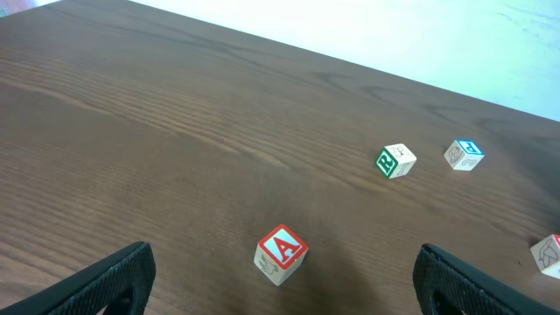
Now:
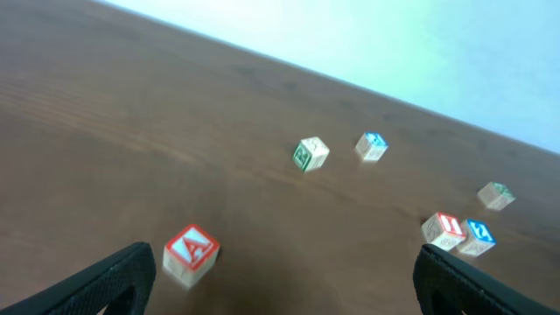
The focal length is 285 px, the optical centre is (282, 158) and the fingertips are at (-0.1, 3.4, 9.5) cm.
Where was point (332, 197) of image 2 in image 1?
[419, 207]
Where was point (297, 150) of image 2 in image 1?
[381, 156]
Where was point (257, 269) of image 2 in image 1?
[342, 275]
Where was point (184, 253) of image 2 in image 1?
[275, 252]
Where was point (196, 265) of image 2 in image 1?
[286, 264]
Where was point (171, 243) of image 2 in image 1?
[263, 241]
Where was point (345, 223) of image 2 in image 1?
[435, 237]
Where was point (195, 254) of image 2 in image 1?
[286, 254]
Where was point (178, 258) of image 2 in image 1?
[270, 256]
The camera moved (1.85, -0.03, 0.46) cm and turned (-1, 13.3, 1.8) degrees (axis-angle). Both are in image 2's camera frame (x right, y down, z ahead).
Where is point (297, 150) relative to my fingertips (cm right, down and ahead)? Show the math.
Match in image 1: (381, 156)
Lens distortion: small
With the camera's turn undone = (381, 156) rotated by (1, -13.3, -1.8) degrees = (311, 149)
Disparity in x = 311 - 297 = 14 px
Pixels from centre = 311 - 282 = 29 px
Depth = (focal length · move right - pixels from centre · move ahead) / disparity = (285 · 1.85 - 29 · 0.46) / 14 = (527.25 - 13.34) / 14 = 513.91 / 14 = 36.7 cm
Right of the camera = (x - centre x) · depth / focal length = (297 - 282) · 36.7 / 285 = 1.9 cm
Down from the camera = (y - centre y) · depth / focal length = (150 - 158) · 36.7 / 285 = -1.0 cm
From the fingertips = (right, down, depth) - fingertips = (1.9, -1.0, 36.7) - (-0.1, 3.4, 9.5) = (2.0, -4.4, 27.2) cm
Would closing now pinch that exact spot? no
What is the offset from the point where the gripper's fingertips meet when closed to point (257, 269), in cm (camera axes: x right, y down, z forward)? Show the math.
Match in image 1: (342, 275)
Lens distortion: small
With the camera's turn undone = (342, 275) rotated by (1, -13.3, -1.8) degrees = (278, 266)
Disparity in x = 278 - 257 = 21 px
Pixels from centre = 278 - 282 = -4 px
Depth = (focal length · move right - pixels from centre · move ahead) / disparity = (285 · 1.85 - (-4) · 0.46) / 21 = (527.25 - (-1.84)) / 21 = 529.09 / 21 = 25.2 cm
Right of the camera = (x - centre x) · depth / focal length = (257 - 282) · 25.2 / 285 = -2.2 cm
Down from the camera = (y - centre y) · depth / focal length = (269 - 158) · 25.2 / 285 = 9.8 cm
From the fingertips = (right, down, depth) - fingertips = (-2.2, 9.8, 25.2) - (-0.1, 3.4, 9.5) = (-2.1, 6.4, 15.7) cm
Would closing now pinch that exact spot? no
